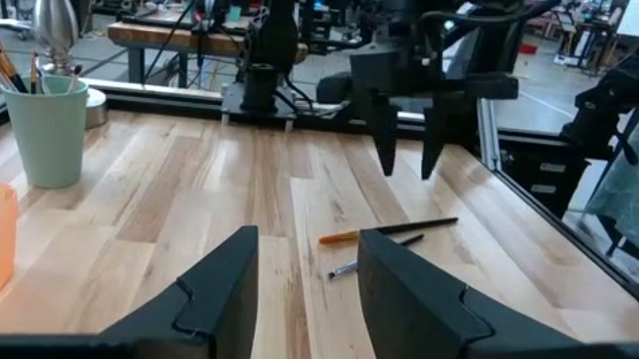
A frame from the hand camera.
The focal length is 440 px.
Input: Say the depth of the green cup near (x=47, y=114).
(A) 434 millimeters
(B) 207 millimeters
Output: (A) 434 millimeters
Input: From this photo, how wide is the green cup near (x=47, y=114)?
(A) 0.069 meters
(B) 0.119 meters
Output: (A) 0.069 meters
